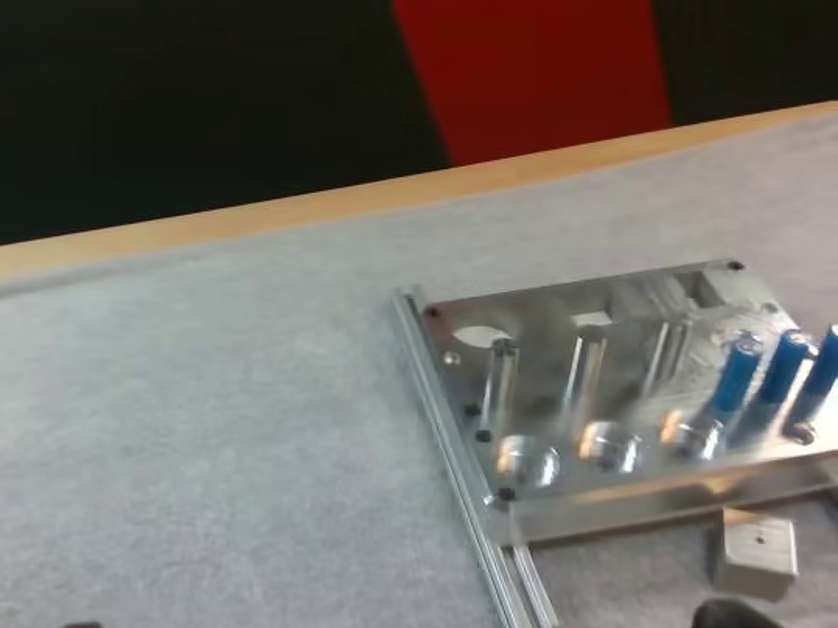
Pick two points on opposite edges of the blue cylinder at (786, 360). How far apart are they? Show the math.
True span ≈ 4.7 cm
Endpoints: (769, 403), (799, 331)
Span in the image = √((799 − 769)² + (403 − 331)²) = 78 px
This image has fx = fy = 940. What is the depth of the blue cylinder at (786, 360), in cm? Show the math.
Depth = focal length × true span / span in the image = 940 × 4.7 / 78 = 56.6 cm
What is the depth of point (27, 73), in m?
1.00
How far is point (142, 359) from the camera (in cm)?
70.2
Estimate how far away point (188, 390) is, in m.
0.68
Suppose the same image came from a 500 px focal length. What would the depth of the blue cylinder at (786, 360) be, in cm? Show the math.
Depth = focal length × true span / span in the image = 500 × 4.7 / 78 = 30.1 cm
